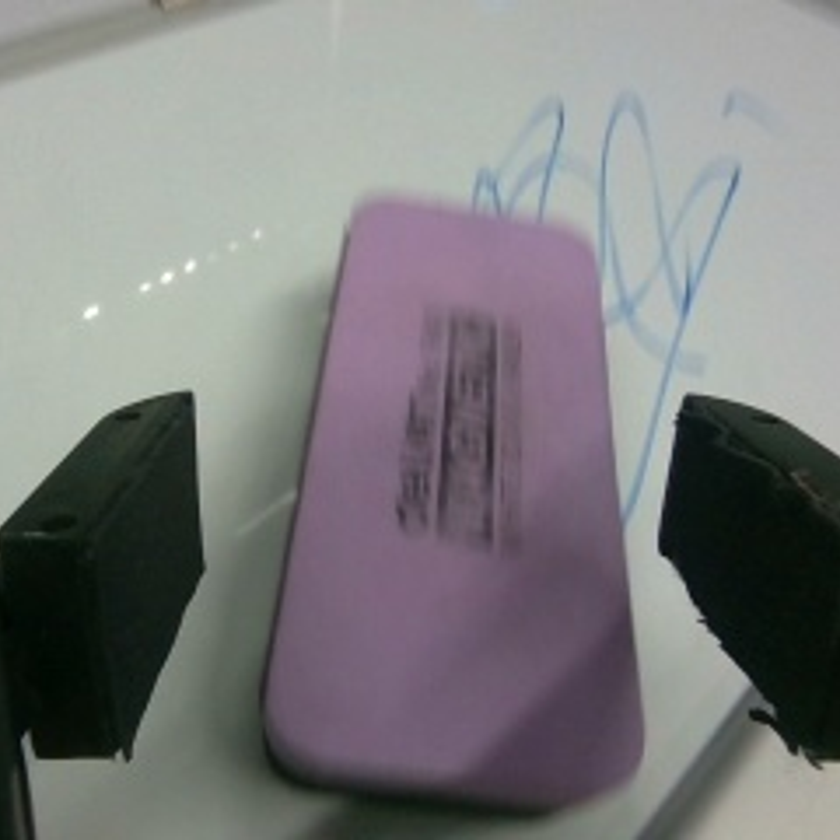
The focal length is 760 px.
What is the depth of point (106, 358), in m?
0.163
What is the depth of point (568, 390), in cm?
13.5
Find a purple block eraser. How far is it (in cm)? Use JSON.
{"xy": [453, 663], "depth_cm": 10.6}
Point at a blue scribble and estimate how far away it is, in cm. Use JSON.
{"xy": [540, 169], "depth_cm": 21.8}
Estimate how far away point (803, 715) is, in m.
0.074
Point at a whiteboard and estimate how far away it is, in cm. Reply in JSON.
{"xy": [26, 257], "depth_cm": 17.7}
